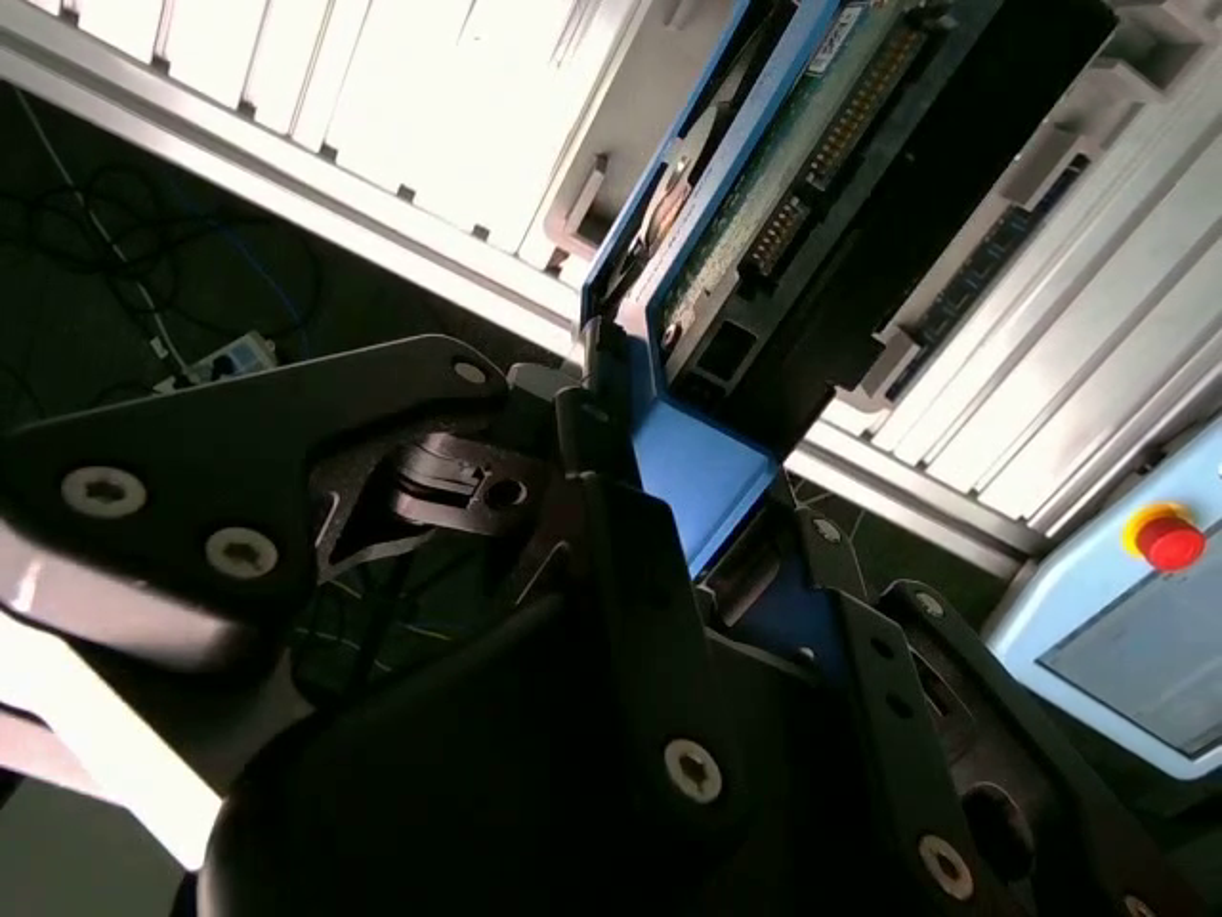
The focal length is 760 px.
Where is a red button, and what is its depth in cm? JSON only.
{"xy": [1169, 543], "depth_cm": 39.4}
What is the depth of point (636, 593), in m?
0.081
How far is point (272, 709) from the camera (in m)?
0.068
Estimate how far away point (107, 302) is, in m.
1.243
